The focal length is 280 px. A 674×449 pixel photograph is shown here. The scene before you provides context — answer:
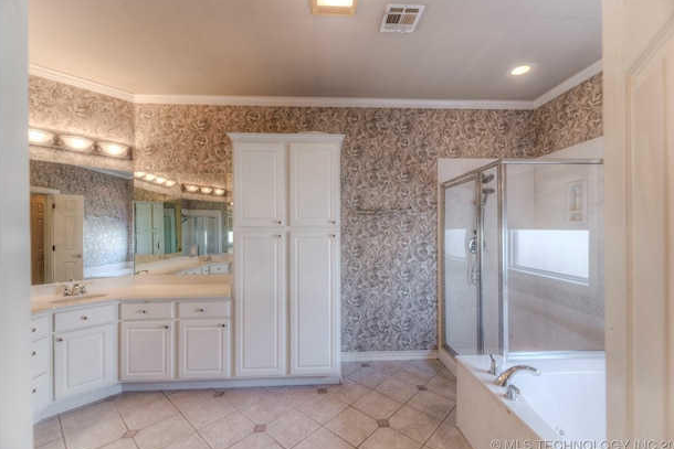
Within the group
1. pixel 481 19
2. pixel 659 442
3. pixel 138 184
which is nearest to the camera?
pixel 659 442

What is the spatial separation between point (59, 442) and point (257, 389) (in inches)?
48.0

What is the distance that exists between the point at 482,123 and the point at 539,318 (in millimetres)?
1932

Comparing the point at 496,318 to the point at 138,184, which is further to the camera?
the point at 138,184

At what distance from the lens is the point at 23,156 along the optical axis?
451 mm

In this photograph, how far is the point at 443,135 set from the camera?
9.26 feet

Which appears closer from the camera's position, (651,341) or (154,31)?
(651,341)

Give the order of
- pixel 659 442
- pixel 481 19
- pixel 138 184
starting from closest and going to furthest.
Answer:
pixel 659 442, pixel 481 19, pixel 138 184

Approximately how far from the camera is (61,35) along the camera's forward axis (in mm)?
1888

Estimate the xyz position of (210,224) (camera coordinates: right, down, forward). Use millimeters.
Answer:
(-1221, 2, 2679)

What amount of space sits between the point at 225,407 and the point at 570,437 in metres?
2.26

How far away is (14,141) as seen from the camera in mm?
432

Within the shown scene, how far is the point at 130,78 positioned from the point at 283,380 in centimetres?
291

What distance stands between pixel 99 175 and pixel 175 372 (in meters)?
1.86

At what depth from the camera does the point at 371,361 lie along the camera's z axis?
9.09ft

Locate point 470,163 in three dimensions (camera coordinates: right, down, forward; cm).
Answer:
(137, -62, 282)

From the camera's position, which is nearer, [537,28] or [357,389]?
[537,28]

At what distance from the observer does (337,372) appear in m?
2.32

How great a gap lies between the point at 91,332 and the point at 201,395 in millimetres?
962

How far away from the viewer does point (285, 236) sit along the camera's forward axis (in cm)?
229

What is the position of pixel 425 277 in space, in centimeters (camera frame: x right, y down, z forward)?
(91, 55, 282)

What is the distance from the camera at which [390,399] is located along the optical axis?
2.17 meters

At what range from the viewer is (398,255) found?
2.81 meters
